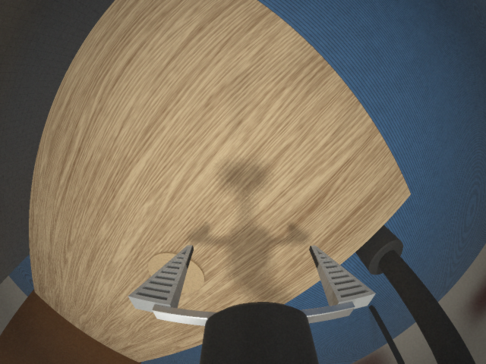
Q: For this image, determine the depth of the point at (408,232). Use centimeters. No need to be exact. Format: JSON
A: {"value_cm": 110}
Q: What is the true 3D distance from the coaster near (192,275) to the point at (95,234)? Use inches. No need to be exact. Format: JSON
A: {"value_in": 8}
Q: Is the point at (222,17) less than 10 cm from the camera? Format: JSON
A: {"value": false}
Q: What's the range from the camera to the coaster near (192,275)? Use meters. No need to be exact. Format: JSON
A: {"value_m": 0.30}
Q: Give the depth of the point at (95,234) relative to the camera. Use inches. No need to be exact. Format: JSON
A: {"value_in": 11}
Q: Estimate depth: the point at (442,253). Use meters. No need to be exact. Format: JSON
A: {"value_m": 1.28}
